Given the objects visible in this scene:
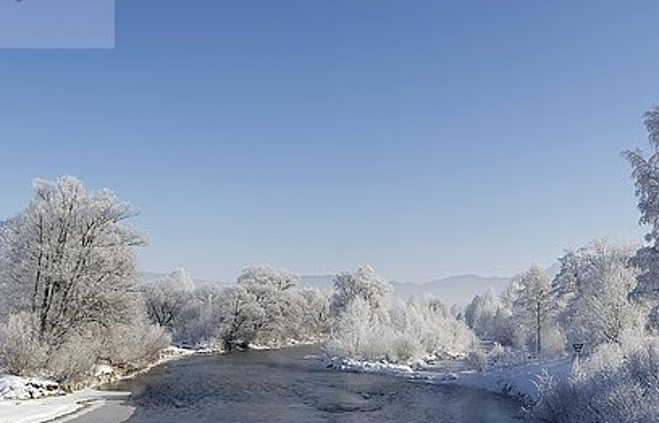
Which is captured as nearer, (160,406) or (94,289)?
(160,406)

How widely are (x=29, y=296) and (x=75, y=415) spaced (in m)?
16.8

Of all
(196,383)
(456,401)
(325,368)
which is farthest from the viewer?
(325,368)

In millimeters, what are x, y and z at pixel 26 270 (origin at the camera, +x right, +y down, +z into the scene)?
(-22167, 4367, 48036)

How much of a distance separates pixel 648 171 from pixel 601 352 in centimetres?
1230

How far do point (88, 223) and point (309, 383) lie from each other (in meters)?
21.4

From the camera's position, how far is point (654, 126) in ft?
86.5

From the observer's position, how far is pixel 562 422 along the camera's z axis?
92.1ft

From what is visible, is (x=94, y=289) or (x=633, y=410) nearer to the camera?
(x=633, y=410)

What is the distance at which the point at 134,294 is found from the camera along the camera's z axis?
51.6 m

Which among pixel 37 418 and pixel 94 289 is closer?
pixel 37 418

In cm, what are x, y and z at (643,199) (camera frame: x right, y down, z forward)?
(1298, -49, 2619)

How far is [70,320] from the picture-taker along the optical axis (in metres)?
48.1

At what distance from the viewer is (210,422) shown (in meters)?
32.7

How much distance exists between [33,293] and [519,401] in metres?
35.7

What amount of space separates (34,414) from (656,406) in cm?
2811

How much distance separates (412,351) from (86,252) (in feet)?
142

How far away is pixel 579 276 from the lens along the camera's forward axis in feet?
222

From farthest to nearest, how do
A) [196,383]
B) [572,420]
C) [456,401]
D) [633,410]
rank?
[196,383]
[456,401]
[572,420]
[633,410]

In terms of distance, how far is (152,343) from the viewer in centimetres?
6750

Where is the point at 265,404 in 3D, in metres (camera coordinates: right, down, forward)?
(-3.92, 11.90, 39.39)

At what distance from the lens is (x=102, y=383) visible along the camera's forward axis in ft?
159

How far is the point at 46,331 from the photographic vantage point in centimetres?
4642
